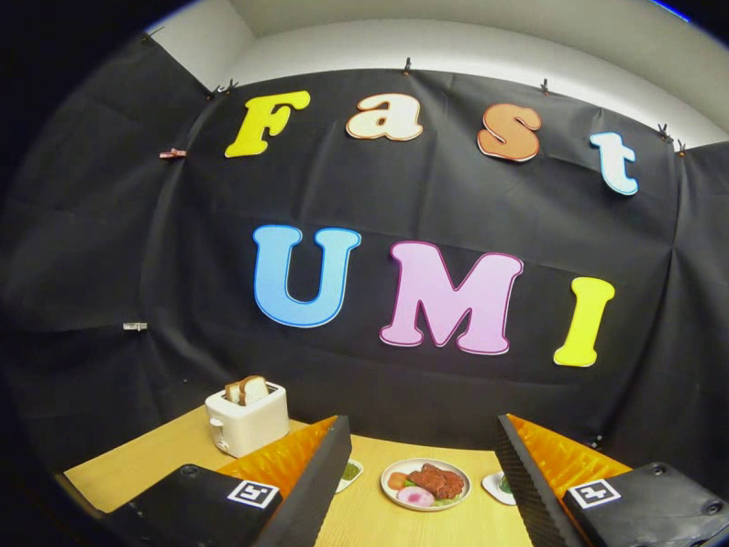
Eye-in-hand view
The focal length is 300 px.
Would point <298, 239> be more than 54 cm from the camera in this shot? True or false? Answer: true
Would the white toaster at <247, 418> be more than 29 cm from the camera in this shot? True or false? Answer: true
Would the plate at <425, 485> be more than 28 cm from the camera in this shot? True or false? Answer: true
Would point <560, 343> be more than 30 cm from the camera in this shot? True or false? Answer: true
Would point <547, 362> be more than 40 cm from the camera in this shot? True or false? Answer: true
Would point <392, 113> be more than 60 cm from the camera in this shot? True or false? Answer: true
